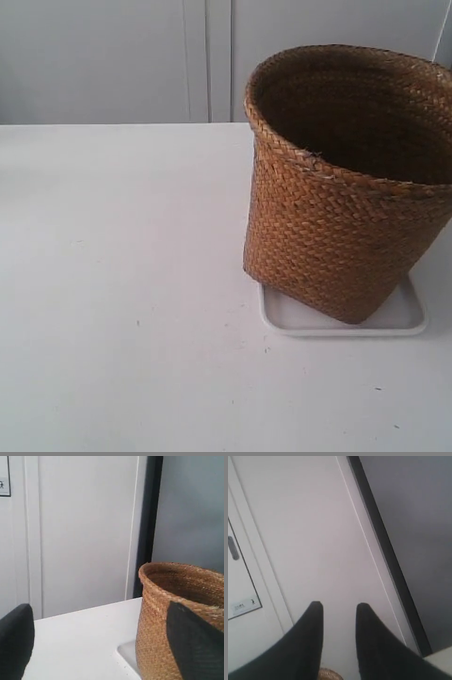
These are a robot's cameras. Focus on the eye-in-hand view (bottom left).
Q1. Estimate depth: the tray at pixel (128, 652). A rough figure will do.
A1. 63 cm.

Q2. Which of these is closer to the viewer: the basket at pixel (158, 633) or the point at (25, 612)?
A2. The point at (25, 612).

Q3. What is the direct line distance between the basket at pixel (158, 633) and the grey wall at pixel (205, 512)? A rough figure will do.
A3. 123 cm.

